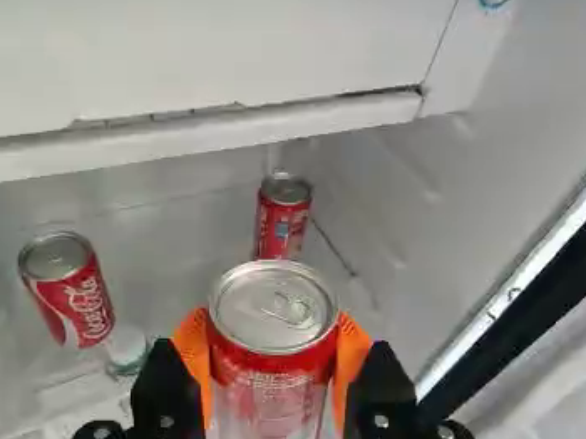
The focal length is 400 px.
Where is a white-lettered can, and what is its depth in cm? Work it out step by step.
Position in the image: (71, 297)
Edges: (39, 306), (100, 276)
Apparent size = √((100 − 39)² + (306 − 276)²) = 68 px
Physical size ≈ 5.2 cm
Depth = focal length × physical size / apparent size = 400 × 5.2 / 68 = 30.6 cm
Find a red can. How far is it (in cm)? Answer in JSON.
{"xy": [272, 367], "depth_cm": 16.5}
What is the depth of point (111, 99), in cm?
17.5
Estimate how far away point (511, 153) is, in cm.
26.9
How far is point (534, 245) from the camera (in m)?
0.279
